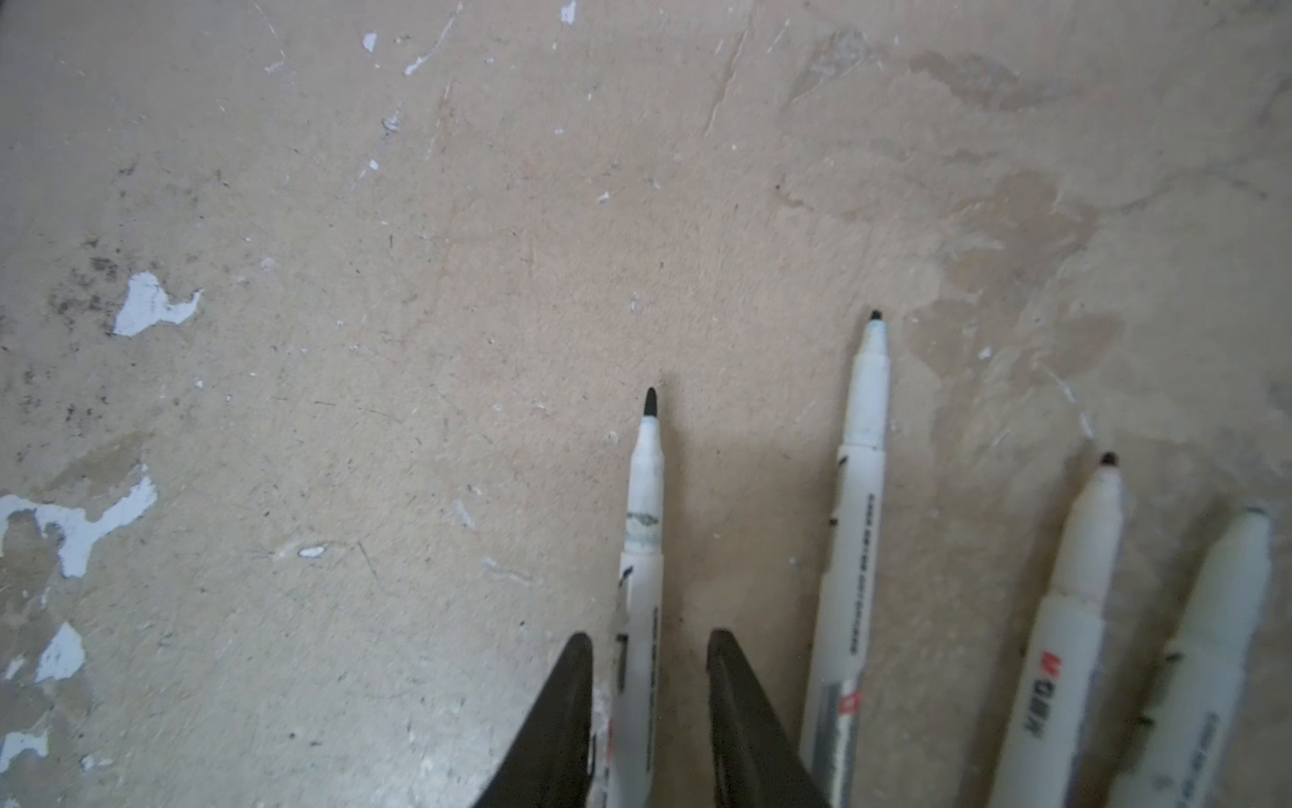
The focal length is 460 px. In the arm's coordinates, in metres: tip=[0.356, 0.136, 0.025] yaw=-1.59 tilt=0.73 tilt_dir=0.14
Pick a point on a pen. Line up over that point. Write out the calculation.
Pen: at (1043, 733)
Spot straight below the gripper: (642, 654)
Error right in the picture ≈ 0.078 m
Error up in the picture ≈ -0.011 m
Picture right, in the arm's axes = (cos(yaw), sin(yaw)) = (cos(-1.59), sin(-1.59)) = (-0.019, -1.000)
Picture up, in the arm's axes = (-sin(yaw), cos(yaw)) = (1.000, -0.019)
Move = error right × picture right + error up × picture up = 0.078 × (-0.019, -1.000) + (-0.011) × (1.000, -0.019) = (-0.012, -0.078) m
New position = tip + move = (0.356, 0.136) + (-0.012, -0.078) = (0.344, 0.058) m
Length of the move = √((-0.012)² + (-0.078)²) = 0.079 m
Lined up already (within 0.02 m)? 0.079 ≥ 0.02, so no
